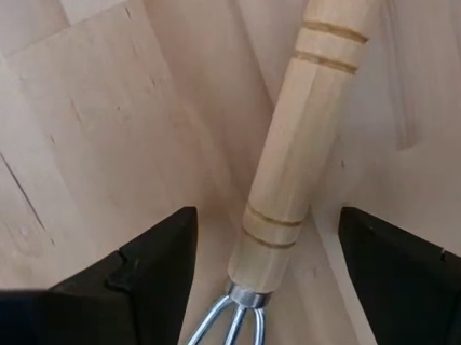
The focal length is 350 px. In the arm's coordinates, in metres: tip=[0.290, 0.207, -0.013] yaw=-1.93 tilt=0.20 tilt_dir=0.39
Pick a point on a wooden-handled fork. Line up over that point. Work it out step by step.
Wooden-handled fork: pixel (292, 173)
Spot straight below the gripper: (272, 225)
Gap right in the image ≈ 0.005 m
Gap up in the image ≈ 0.020 m
Image right, in the arm's axes = (cos(yaw), sin(yaw)) = (cos(-1.93), sin(-1.93)) = (-0.352, -0.936)
Image up, in the arm's axes = (-sin(yaw), cos(yaw)) = (0.936, -0.352)
Move = gap right × image right + gap up × image up = 0.005 × (-0.352, -0.936) + 0.020 × (0.936, -0.352) = (0.017, -0.012) m
Goal = tip + move = (0.290, 0.207) + (0.017, -0.012) = (0.307, 0.195) m
Distance to move = √(0.017² + (-0.012)²) = 0.021 m
Already lined up (within 0.02 m)? 0.021 ≥ 0.02, so no
